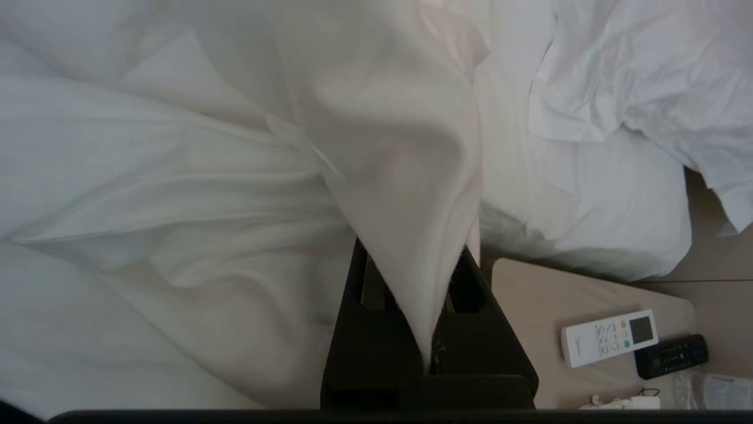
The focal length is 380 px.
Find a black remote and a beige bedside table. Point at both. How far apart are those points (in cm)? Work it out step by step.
Black remote: pixel (670, 355), depth ≈ 57.8 cm
Beige bedside table: pixel (541, 295), depth ≈ 49.2 cm
Offset in the image plane ≈ 26.2 cm
Depth offset = 57.8 - 49.2 = 8.6 cm
Total distance = √(offset in the image plane² + depth offset²) = √(26.2² + 8.6²) = 27.6 cm
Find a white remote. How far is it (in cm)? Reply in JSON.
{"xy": [608, 338], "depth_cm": 51.7}
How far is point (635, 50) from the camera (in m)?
0.40
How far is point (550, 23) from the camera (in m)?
0.47
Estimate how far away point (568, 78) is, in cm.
43.1
